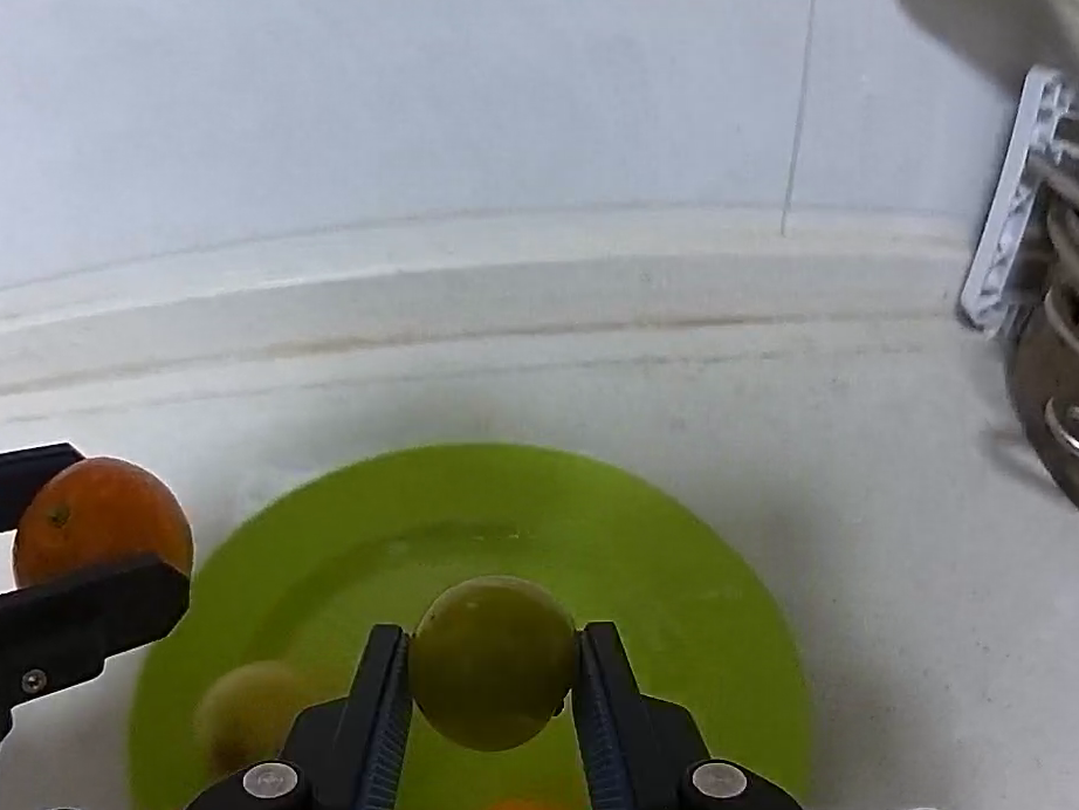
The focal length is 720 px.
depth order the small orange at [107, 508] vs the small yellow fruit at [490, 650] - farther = the small orange
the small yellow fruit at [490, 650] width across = 0.026 meters
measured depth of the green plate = 0.269 meters
